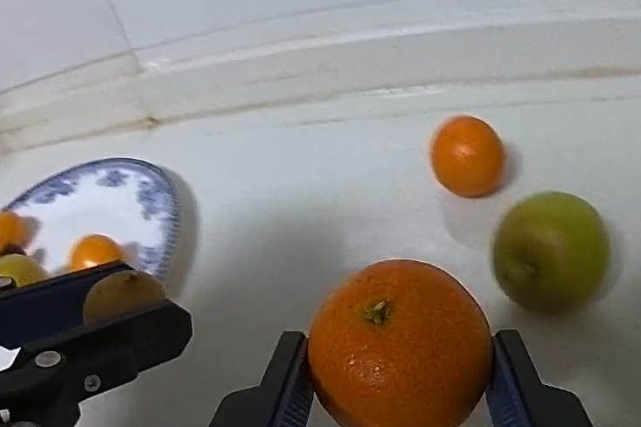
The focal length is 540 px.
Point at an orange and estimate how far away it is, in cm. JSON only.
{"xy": [398, 341], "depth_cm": 10.0}
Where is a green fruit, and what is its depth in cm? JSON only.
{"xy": [553, 239], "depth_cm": 19.4}
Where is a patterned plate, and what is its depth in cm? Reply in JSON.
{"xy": [126, 200], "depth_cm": 32.4}
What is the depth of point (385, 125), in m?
0.344
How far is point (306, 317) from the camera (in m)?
0.242
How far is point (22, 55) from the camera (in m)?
0.389
